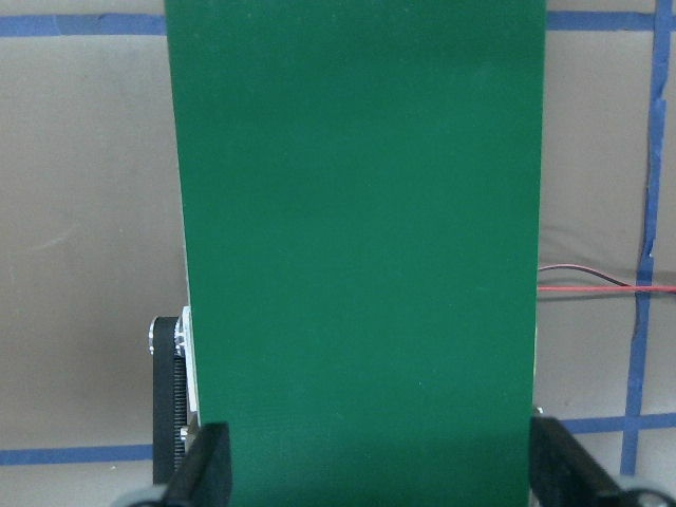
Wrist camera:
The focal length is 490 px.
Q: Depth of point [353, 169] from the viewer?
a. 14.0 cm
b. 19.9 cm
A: b
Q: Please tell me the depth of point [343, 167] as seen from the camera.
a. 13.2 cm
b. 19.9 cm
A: b
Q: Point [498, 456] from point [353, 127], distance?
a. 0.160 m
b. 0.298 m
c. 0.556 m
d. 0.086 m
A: a
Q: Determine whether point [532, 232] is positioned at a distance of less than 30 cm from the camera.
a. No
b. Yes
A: b
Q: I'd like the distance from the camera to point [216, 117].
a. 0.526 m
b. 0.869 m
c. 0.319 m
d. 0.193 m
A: d
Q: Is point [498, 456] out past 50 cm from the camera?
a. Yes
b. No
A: b
